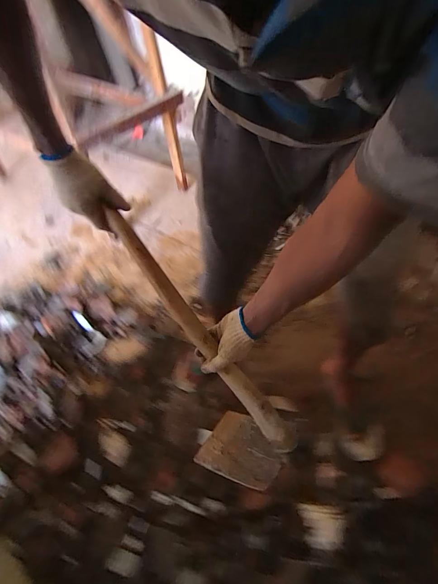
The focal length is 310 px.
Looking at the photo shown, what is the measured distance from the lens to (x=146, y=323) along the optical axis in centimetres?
128.5

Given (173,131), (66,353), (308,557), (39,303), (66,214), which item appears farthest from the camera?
(66,214)

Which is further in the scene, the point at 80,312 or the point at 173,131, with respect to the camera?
the point at 173,131

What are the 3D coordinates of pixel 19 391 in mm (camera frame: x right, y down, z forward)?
(-669, 333, 1052)

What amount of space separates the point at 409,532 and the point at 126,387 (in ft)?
3.003

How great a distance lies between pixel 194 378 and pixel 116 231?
0.677m

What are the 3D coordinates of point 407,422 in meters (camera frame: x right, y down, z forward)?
(0.579, 0.400, 0.964)

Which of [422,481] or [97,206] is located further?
[422,481]

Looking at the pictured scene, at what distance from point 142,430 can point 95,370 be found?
0.963 feet

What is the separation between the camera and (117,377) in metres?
1.156

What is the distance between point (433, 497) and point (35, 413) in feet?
3.905

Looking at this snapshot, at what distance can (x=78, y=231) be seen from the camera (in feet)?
5.914

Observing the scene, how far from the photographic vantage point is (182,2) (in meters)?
0.219

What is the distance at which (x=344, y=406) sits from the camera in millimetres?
992

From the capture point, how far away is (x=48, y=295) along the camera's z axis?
1.386 meters

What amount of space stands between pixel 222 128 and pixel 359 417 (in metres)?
0.907

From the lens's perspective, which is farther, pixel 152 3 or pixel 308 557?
pixel 308 557

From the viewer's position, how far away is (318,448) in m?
0.940

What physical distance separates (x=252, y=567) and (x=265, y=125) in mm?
968

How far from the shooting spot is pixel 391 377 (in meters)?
1.034

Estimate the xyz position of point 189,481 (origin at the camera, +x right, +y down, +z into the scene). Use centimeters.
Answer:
(-8.5, 54.7, 90.5)

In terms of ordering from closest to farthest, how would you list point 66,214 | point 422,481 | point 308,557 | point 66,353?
1. point 308,557
2. point 422,481
3. point 66,353
4. point 66,214

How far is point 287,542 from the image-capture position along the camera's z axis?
0.797 m
